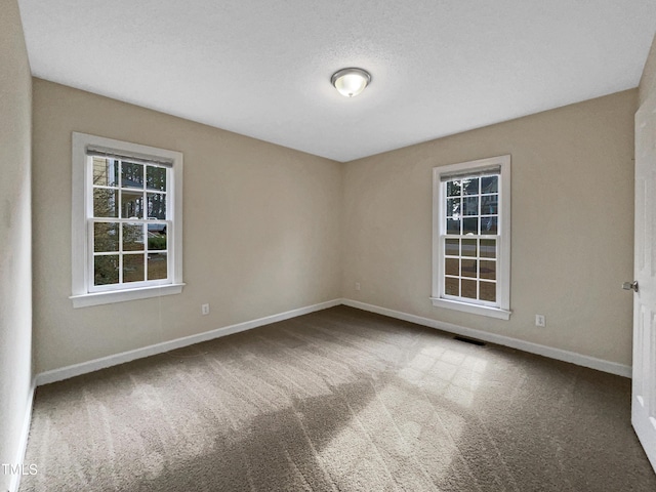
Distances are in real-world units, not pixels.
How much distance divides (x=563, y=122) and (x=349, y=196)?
2.98 m

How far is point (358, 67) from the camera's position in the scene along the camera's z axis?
7.42ft

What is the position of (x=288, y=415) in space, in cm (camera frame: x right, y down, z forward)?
(-28, 122, 208)

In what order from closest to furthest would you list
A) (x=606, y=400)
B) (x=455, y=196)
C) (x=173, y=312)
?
1. (x=606, y=400)
2. (x=173, y=312)
3. (x=455, y=196)

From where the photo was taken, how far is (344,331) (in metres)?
3.83

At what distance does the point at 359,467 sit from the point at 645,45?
3.31 metres

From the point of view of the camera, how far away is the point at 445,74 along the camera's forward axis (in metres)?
2.33

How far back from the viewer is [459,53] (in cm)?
207

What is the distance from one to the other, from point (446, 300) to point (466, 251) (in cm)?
70

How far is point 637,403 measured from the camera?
1870mm

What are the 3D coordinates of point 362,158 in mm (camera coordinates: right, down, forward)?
(577, -1471, 4848)

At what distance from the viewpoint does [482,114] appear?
3084mm

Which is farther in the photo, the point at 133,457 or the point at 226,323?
the point at 226,323

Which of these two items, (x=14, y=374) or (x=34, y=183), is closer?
(x=14, y=374)

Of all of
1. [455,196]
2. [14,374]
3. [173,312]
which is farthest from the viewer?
[455,196]

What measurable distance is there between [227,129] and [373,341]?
10.4 feet

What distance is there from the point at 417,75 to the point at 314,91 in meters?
0.91

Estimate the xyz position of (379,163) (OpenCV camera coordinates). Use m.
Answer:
(0.82, -1.31, 4.58)

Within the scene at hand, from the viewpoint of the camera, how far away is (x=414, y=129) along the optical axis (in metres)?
3.54

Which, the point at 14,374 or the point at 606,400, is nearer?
the point at 14,374

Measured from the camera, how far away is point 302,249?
15.0ft

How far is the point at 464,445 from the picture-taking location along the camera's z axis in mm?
1781

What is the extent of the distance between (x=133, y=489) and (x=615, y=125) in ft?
14.6
